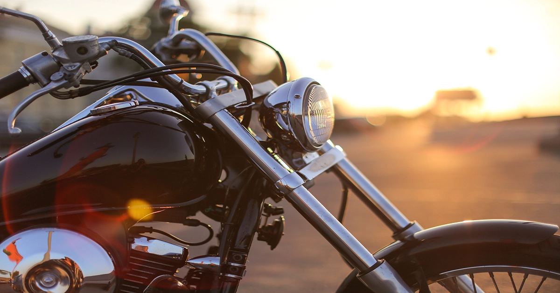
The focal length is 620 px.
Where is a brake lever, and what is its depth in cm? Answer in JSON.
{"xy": [31, 100], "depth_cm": 122.5}
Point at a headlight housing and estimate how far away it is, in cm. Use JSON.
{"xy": [298, 115], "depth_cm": 135.6}
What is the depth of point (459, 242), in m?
1.31
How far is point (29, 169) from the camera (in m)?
1.28
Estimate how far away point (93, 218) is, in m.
1.29
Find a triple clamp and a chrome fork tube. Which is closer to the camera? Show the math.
Triple clamp: at (311, 170), depth ≈ 140.7 cm
Chrome fork tube: at (373, 197), depth ≈ 163.1 cm
Comparison: 140.7 < 163.1
Closer to the camera: triple clamp
